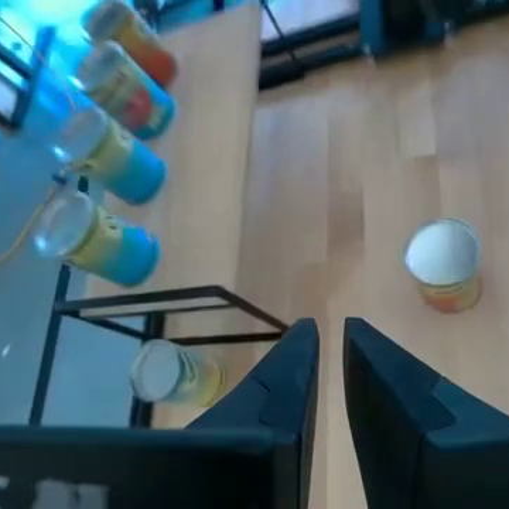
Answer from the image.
[request] What forward advance puts the fingertips level with the orange can at pixel 443,246? [cm] Roughly is fine. Use a full sentence.
[reply] In the gripper's forward direction, the gap from the tips to the orange can at pixel 443,246 measures 30 centimetres.
[request] side-to-side offset of the orange can at pixel 443,246 from fingertips
[cm] Roughly is fine. Use a full sentence.
[reply] The lateral offset of the orange can at pixel 443,246 from the gripper fingertips is 13 centimetres to the right.
